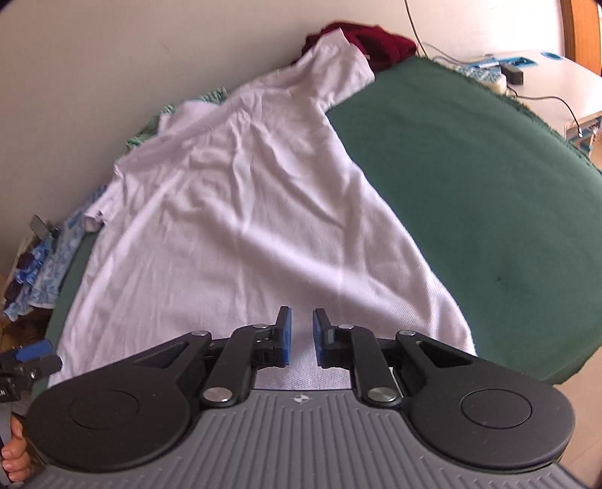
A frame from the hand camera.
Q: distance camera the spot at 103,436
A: The depth is 4 cm.
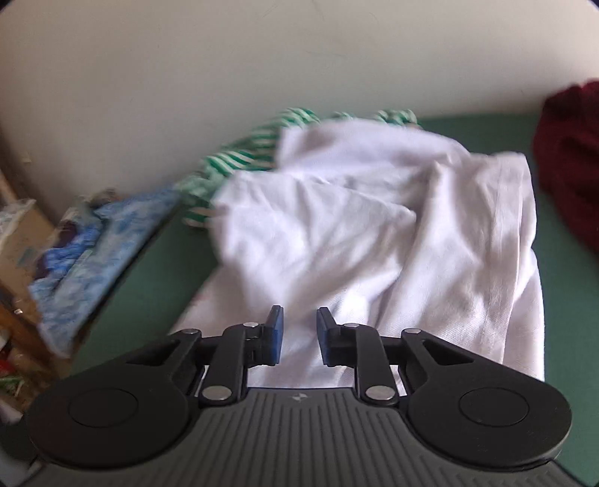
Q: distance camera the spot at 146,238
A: The depth is 52 cm.
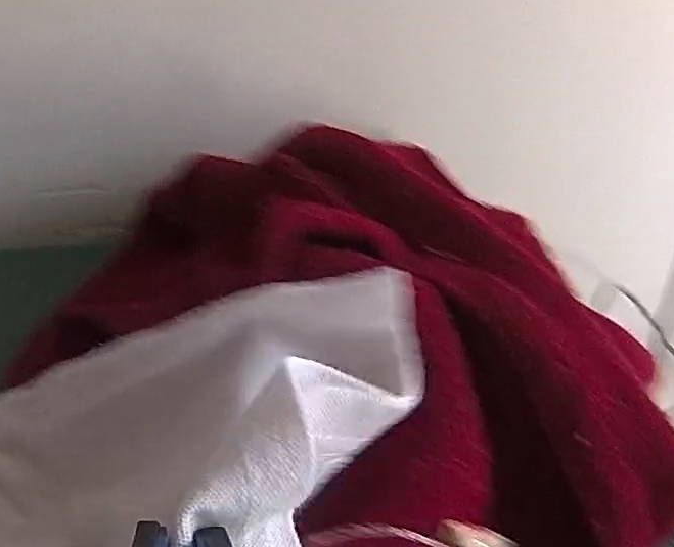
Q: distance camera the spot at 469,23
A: The depth is 47 cm.
